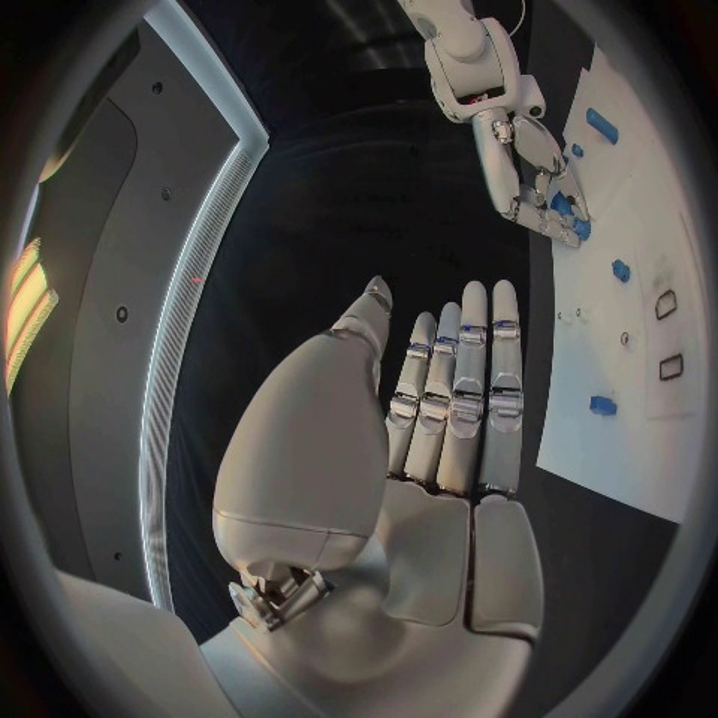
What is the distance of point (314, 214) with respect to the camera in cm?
72.1

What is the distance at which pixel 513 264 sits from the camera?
52.5 centimetres

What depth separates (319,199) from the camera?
73.0cm

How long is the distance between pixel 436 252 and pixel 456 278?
9.3cm

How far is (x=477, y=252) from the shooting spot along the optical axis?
0.55 meters

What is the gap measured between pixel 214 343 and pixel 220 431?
1.028 ft

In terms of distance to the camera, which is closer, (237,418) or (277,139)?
(237,418)

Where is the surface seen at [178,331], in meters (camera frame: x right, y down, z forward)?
(-0.936, -0.114, 0.788)

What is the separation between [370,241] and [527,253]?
546 mm

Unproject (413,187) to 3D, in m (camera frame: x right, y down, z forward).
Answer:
(0.182, -0.480, 0.605)

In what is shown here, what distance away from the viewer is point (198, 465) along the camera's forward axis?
0.66m

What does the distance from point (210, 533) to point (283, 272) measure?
0.92 meters

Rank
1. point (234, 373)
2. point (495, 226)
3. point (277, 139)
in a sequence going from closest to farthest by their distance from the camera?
point (495, 226) < point (234, 373) < point (277, 139)

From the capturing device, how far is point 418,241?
568 mm

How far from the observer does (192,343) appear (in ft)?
2.67

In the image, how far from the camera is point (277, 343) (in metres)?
0.66

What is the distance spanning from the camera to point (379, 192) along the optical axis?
645mm

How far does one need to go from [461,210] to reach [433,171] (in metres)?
0.17

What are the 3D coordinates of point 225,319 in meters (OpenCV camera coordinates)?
(-0.594, -0.139, 0.764)

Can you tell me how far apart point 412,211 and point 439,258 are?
166 millimetres

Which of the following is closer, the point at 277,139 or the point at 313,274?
the point at 313,274

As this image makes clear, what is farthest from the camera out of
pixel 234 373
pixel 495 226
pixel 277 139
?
pixel 277 139
